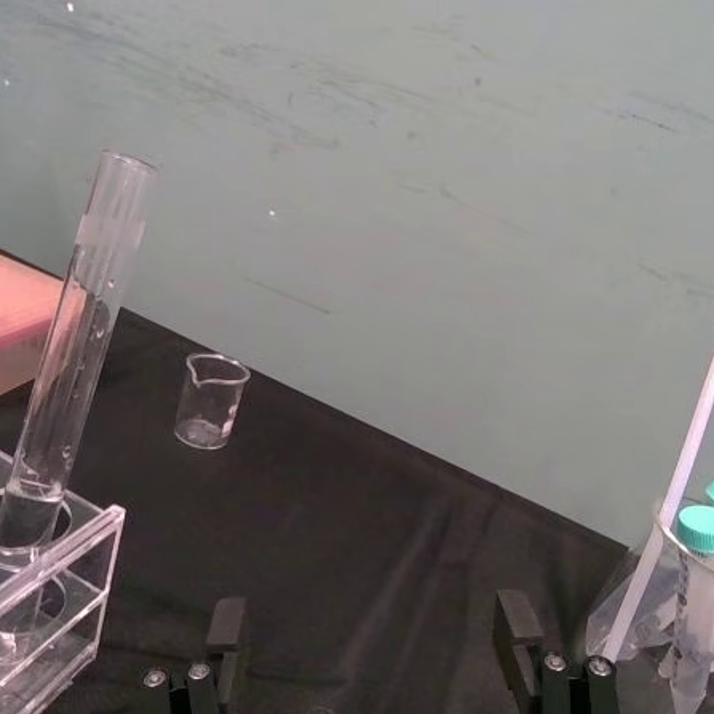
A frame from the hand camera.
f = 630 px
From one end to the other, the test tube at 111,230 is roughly 5.1 inches.
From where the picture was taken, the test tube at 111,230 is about 7.5 inches away.
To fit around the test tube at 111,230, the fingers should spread 0.7 inches.
